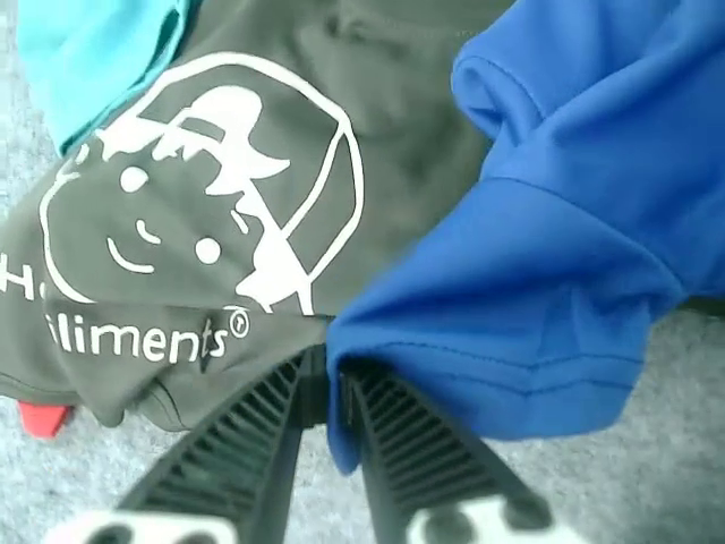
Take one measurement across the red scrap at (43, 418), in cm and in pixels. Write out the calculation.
Real size ≈ 1.9 cm
Endpoints: (42, 439), (45, 405)
Apparent size = √((45 − 42)² + (439 − 405)²) = 34 px
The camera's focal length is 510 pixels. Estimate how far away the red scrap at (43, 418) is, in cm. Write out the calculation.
Distance = focal length × real size ÷ apparent size = 510 × 1.9 ÷ 34 = 28.5 cm
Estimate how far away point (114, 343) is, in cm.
21.5
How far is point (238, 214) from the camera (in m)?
0.195
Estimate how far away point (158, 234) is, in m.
0.196
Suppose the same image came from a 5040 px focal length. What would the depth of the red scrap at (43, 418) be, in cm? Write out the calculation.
Distance = focal length × real size ÷ apparent size = 5040 × 1.9 ÷ 34 = 281.6 cm
